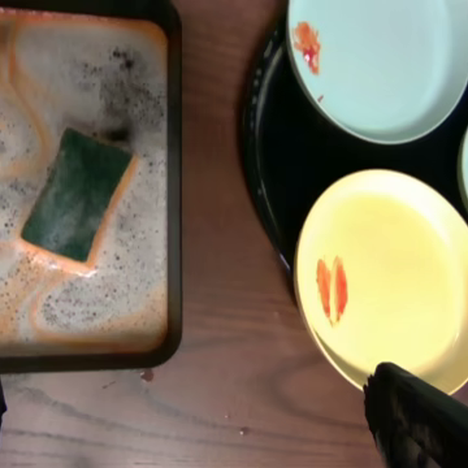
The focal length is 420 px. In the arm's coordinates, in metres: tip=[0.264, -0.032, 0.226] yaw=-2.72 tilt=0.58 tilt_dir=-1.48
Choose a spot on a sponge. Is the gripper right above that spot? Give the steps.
Sponge: at (85, 187)
Where the gripper would land: (120, 306)
Offset right in the image ≈ -0.027 m
Offset up in the image ≈ 0.083 m
Image right, in the arm's axes = (cos(yaw), sin(yaw)) = (cos(-2.72), sin(-2.72)) = (-0.912, -0.409)
Image up, in the arm's axes = (-sin(yaw), cos(yaw)) = (0.409, -0.912)
Move = offset right × image right + offset up × image up = -0.027 × (-0.912, -0.409) + 0.083 × (0.409, -0.912) = (0.059, -0.065) m
New position = tip + move = (0.264, -0.032) + (0.059, -0.065) = (0.323, -0.097) m
Distance to move = √(0.059² + (-0.065)²) = 0.088 m
Lined up (within 0.02 m)? 0.088 ≥ 0.02, so no
